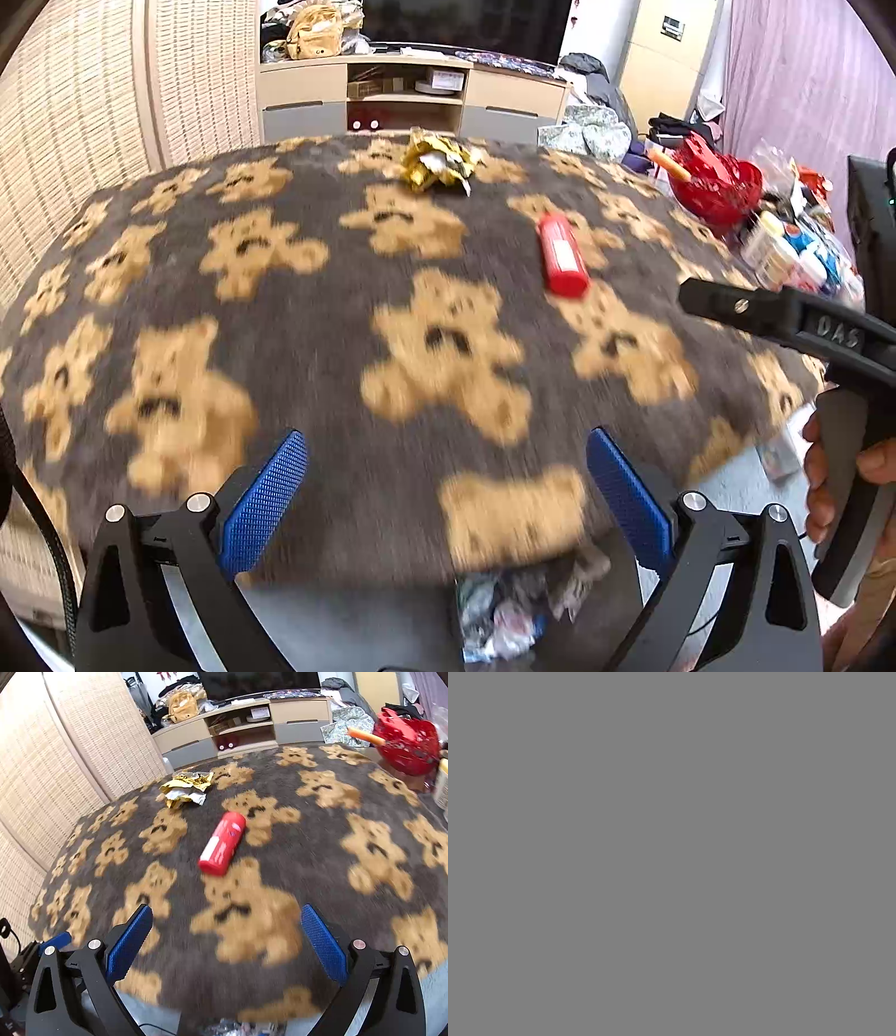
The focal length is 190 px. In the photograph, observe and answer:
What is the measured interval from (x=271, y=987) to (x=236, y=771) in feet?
1.302

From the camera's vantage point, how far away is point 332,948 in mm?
66

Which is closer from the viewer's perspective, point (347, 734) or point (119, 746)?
point (119, 746)

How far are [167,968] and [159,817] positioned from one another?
0.941 feet

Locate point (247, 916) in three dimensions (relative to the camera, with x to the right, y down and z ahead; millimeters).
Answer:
(23, 63, 181)

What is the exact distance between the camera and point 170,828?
1.052 feet

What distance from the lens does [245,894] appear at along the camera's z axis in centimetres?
19.7

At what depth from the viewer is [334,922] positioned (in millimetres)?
145

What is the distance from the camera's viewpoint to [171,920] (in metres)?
0.203

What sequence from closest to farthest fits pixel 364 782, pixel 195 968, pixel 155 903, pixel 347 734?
pixel 195 968 < pixel 155 903 < pixel 364 782 < pixel 347 734

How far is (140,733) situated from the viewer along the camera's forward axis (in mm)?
826

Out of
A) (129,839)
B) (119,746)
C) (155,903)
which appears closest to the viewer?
(155,903)

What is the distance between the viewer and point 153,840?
1.045 feet

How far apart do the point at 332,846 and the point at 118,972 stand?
23.4 centimetres

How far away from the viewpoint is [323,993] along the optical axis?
108 millimetres

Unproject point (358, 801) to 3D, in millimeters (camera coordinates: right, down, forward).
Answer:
(213, -84, 228)

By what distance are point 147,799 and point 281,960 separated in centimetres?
47.1

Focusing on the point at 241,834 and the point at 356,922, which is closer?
the point at 356,922

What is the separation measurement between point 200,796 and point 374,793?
32.2 cm

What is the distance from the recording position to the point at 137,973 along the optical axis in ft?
0.552

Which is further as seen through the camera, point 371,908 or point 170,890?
point 170,890

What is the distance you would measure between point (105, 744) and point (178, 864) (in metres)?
0.823

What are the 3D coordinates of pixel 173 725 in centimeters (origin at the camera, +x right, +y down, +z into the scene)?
(-42.0, -105.8, 120.7)
